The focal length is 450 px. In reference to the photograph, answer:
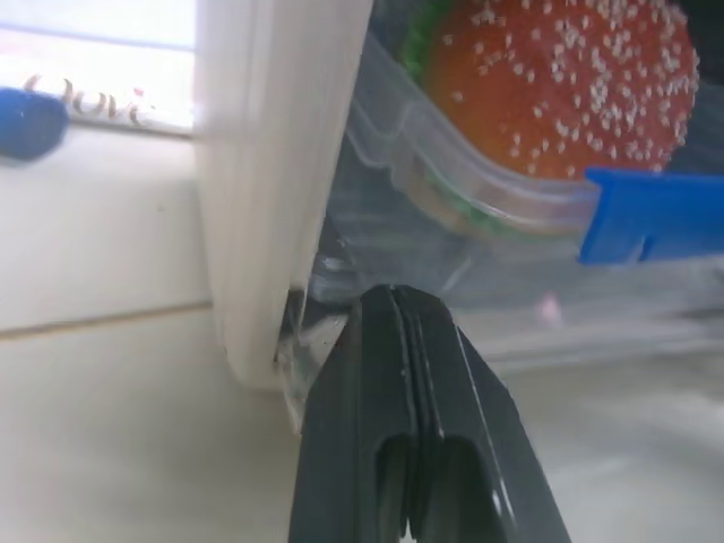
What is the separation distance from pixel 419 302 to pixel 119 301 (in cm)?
13.8

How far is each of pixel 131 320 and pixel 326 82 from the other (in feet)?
0.41

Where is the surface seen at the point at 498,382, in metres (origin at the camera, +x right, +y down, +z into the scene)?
(0.020, 0.016, 0.066)

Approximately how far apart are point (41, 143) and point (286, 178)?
22.4cm

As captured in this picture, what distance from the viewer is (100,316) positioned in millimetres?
162

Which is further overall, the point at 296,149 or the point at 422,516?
the point at 296,149

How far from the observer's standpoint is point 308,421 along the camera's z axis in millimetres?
63

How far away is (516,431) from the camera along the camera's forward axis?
6.1 centimetres

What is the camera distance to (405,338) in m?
0.07

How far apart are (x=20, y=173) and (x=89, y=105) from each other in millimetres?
76

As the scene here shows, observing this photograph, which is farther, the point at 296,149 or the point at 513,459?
the point at 296,149

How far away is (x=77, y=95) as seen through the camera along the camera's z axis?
27.8 cm

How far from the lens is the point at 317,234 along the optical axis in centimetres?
9.7

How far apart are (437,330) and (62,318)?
0.15 metres

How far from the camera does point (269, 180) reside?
0.09 m

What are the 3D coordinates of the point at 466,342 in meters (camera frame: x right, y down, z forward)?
(0.017, 0.011, 0.072)

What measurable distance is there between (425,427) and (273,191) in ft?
0.18

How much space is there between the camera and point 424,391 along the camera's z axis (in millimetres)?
63

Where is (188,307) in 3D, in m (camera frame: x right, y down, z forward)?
(-0.068, 0.013, 0.174)

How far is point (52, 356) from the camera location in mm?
144
